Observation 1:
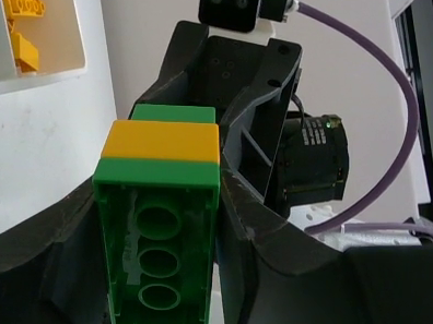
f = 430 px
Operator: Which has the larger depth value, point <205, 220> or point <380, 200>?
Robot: Point <380, 200>.
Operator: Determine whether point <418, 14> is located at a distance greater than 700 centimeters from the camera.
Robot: No.
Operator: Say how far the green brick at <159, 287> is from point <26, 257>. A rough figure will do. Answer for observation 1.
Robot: Best guess: 7 centimeters.
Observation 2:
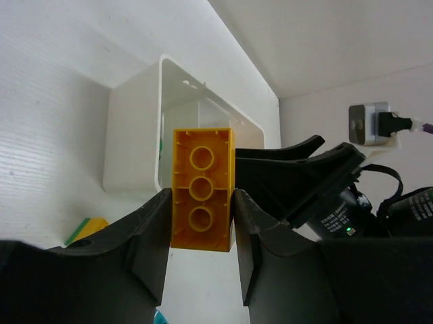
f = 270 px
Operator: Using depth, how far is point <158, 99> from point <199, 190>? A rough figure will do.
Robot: My estimate is 14 centimeters.
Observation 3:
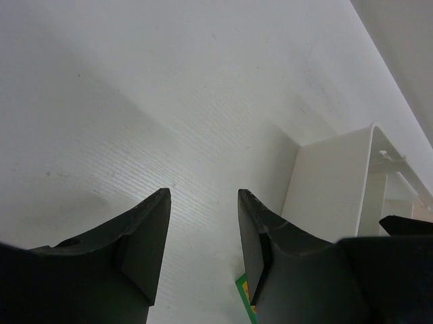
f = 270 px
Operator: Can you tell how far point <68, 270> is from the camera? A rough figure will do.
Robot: The depth is 5 centimeters.
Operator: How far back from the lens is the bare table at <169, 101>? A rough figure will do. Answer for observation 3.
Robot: About 22 centimeters from the camera.
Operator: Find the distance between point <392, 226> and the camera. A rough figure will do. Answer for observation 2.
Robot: It's roughly 24 centimeters from the lens.
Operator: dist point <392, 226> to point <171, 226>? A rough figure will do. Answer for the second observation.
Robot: The distance is about 21 centimeters.
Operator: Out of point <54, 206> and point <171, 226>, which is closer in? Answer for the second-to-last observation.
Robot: Point <171, 226>.
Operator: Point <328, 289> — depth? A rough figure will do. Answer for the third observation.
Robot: Somewhere near 4 centimeters.
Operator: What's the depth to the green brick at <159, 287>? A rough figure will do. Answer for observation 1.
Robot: Around 14 centimeters.
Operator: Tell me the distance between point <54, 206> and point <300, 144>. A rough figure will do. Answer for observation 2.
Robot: Looks like 26 centimeters.
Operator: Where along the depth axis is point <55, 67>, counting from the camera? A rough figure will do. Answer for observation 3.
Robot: Estimated at 17 centimeters.
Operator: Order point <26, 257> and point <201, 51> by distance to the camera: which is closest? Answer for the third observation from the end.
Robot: Looks like point <26, 257>.
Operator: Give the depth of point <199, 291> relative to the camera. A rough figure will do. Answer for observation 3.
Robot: Approximately 22 centimeters.
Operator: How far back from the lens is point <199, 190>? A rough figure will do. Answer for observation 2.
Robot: Roughly 14 centimeters.
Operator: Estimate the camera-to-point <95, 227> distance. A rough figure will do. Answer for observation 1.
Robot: The depth is 11 centimeters.
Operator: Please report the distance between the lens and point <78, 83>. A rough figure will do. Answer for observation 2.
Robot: That's 27 centimeters.
